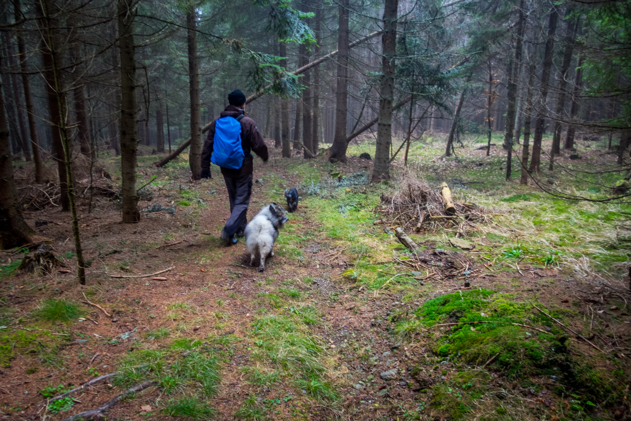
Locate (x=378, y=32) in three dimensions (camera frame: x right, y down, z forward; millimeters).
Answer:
(2487, -7045, 12758)

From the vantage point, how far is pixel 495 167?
16172 mm

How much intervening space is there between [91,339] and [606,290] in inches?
205

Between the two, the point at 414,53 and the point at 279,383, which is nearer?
the point at 279,383

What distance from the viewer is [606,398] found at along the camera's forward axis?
7.46 feet

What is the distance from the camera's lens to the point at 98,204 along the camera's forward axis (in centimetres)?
849

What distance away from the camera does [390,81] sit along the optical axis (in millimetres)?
10406

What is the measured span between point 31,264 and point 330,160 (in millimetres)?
12568

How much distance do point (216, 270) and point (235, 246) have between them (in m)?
1.12

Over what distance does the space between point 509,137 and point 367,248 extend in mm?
9035

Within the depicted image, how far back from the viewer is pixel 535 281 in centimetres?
401

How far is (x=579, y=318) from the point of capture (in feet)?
10.0

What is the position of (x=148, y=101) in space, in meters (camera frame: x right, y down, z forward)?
(-2.41, -1.58, 4.68)

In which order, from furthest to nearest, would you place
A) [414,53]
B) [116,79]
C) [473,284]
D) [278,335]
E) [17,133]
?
[17,133], [414,53], [116,79], [473,284], [278,335]

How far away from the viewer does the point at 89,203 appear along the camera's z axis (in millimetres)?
7316

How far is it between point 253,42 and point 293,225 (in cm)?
1531

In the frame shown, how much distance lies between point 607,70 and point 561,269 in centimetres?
406

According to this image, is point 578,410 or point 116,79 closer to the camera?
point 578,410

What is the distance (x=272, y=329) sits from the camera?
3.56 metres

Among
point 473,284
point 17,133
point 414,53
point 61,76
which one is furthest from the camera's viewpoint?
point 17,133

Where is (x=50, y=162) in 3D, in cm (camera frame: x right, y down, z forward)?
(-974, -176, 1187)

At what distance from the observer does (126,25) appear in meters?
4.60

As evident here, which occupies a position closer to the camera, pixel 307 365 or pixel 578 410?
pixel 578 410
